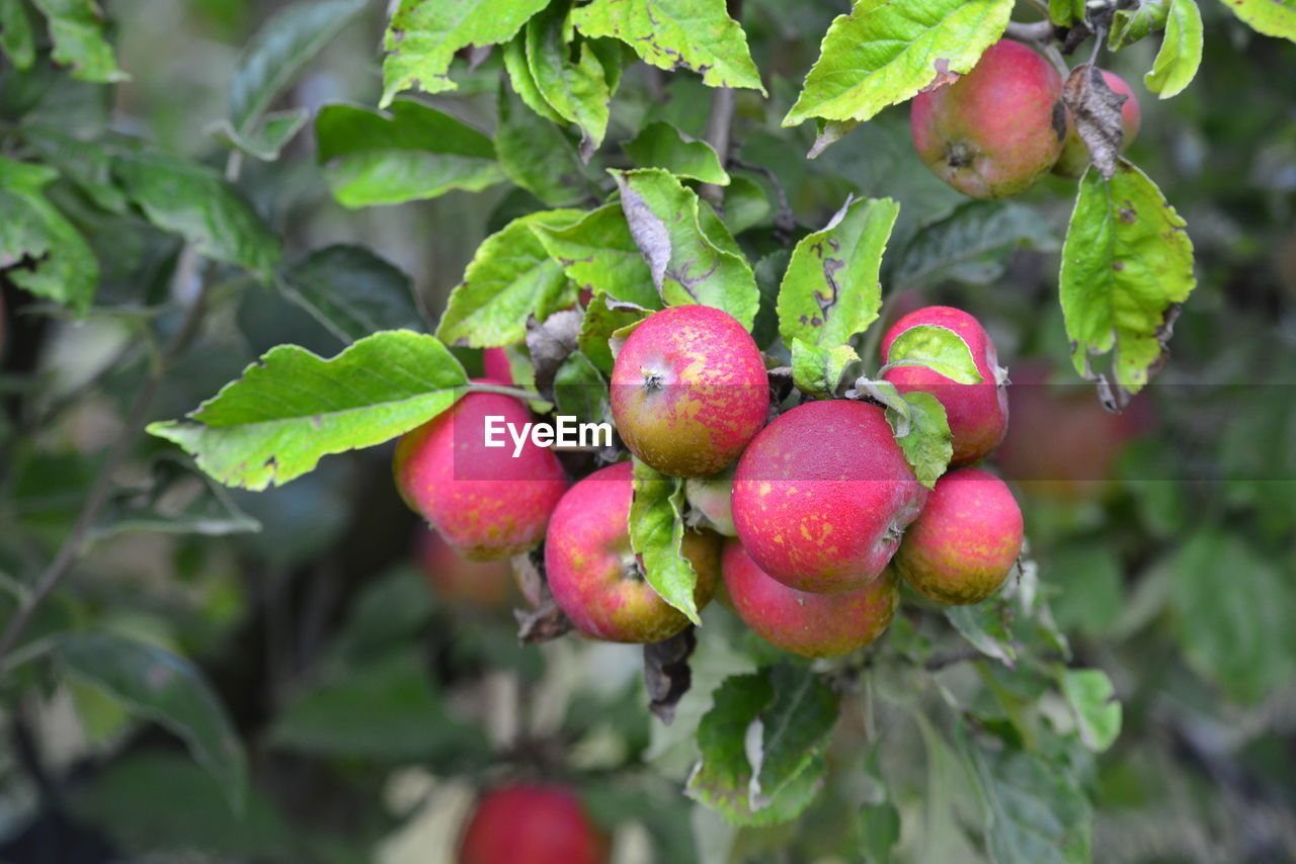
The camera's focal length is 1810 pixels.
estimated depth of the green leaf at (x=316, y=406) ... 0.57 meters
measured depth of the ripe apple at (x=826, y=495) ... 0.50 meters
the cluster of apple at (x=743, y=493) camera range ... 0.51 meters
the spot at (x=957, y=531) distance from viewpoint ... 0.52 meters
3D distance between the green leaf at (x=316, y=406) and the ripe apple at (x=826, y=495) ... 0.17 meters
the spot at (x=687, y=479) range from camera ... 0.54 meters
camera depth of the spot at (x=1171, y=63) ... 0.55 meters
